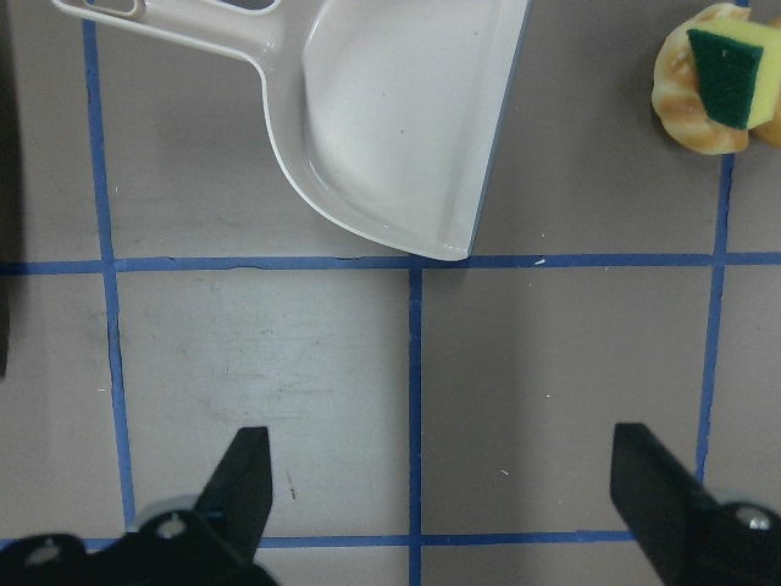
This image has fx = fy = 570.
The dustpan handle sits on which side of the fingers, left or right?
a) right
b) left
b) left
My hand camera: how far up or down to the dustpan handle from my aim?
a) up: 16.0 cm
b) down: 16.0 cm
a) up: 16.0 cm
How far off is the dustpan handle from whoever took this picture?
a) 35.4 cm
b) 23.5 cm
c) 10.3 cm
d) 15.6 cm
a) 35.4 cm
